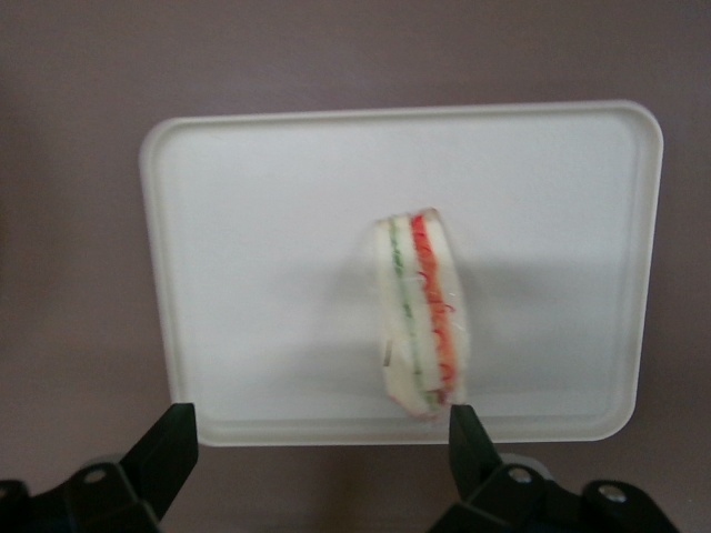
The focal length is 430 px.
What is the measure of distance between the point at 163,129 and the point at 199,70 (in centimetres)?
5.0

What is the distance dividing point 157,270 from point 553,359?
0.33 m

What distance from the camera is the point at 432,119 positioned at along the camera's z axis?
0.31 meters

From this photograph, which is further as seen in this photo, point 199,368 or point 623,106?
point 199,368

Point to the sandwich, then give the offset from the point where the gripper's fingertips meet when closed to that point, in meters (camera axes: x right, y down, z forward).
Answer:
(422,317), offset (0.057, -0.021, 0.136)

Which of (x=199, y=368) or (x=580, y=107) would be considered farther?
(x=199, y=368)

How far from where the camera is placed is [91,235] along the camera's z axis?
340 mm

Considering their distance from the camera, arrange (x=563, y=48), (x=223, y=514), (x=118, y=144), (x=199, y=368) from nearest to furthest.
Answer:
(x=563, y=48) → (x=118, y=144) → (x=199, y=368) → (x=223, y=514)

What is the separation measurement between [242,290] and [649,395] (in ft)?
1.12

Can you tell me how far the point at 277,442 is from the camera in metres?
0.37

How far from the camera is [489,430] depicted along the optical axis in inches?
14.27

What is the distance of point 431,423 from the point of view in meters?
0.36

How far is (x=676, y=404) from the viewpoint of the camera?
1.159ft

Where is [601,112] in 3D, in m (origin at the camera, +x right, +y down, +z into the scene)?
(0.175, -0.115, 0.309)

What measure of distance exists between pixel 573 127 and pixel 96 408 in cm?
44.8

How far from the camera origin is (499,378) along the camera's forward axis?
35.3 centimetres

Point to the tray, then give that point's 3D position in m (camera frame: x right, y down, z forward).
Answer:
(268, 222), at (-0.069, -0.038, 0.331)

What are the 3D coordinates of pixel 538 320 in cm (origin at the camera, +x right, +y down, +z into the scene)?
(14.3, 3.8, 34.2)

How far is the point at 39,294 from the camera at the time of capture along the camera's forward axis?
1.152 feet
